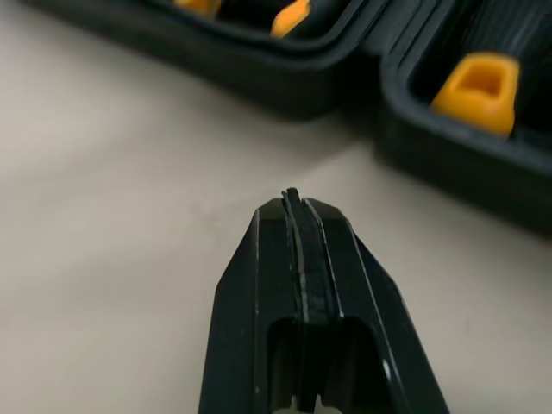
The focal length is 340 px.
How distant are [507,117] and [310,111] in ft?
0.163

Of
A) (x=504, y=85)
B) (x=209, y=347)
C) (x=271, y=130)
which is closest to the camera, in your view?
(x=209, y=347)

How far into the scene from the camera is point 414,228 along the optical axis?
8.5cm

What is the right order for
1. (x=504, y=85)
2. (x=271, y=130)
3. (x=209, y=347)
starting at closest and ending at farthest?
(x=209, y=347) → (x=504, y=85) → (x=271, y=130)

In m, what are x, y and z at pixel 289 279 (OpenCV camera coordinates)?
(0.002, 0.013, 0.060)

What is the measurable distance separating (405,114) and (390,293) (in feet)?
0.129

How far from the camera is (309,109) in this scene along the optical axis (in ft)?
0.325

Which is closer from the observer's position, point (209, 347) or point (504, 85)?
point (209, 347)

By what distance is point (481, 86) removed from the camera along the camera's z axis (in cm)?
8.0

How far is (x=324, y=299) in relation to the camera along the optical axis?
0.189 feet

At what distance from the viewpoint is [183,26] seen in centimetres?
9.8

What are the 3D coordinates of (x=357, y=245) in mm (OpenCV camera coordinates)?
(17, 8, 71)

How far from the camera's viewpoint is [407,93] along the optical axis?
0.252 ft

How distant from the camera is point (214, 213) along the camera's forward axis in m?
0.096

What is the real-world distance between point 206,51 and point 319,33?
0.033 meters

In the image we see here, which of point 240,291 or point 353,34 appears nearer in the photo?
point 240,291

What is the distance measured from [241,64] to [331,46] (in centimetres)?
2.6

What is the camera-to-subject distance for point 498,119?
0.075 meters

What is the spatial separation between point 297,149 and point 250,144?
1.4 cm

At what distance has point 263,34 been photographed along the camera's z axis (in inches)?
3.41

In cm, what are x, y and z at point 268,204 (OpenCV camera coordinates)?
(-0.2, 0.0, 9.4)

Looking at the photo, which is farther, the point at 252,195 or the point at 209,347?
the point at 252,195

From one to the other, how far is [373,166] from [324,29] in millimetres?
39
